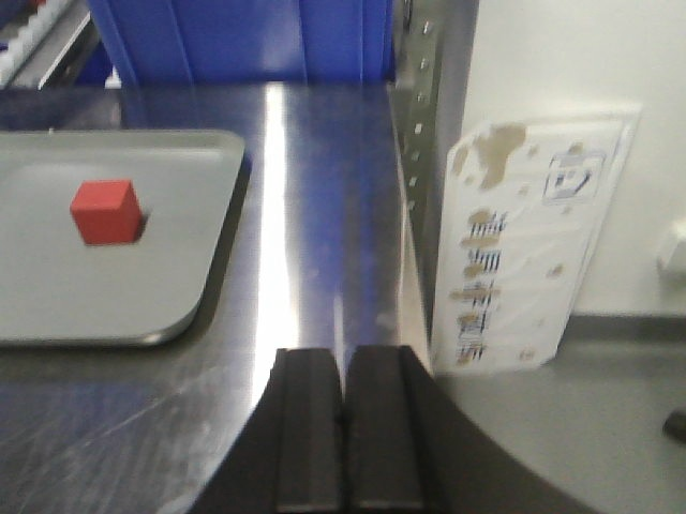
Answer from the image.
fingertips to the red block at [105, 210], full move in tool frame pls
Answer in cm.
Move the gripper 16.2 cm to the left, 4.3 cm down and 25.1 cm forward.
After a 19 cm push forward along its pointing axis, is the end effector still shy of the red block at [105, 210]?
Yep.
